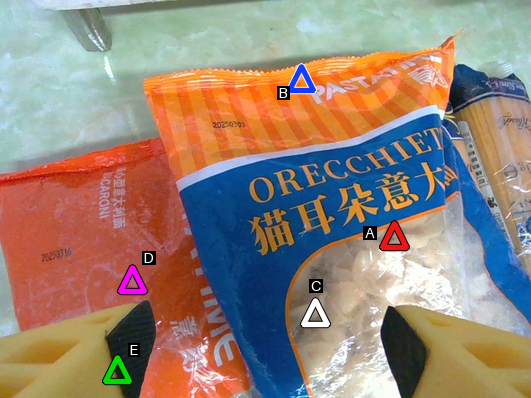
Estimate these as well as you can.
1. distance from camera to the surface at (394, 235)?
As far as I can tell, the surface at (394, 235) is 0.133 m from the camera.
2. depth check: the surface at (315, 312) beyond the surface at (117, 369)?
Yes
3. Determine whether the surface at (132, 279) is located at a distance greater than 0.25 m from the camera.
No
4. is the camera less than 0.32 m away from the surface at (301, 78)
Yes
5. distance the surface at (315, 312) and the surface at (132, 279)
The actual distance between the surface at (315, 312) and the surface at (132, 279) is close to 0.086 m.
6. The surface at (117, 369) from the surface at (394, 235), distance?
The 3D distance between the surface at (117, 369) and the surface at (394, 235) comes to 0.108 m.
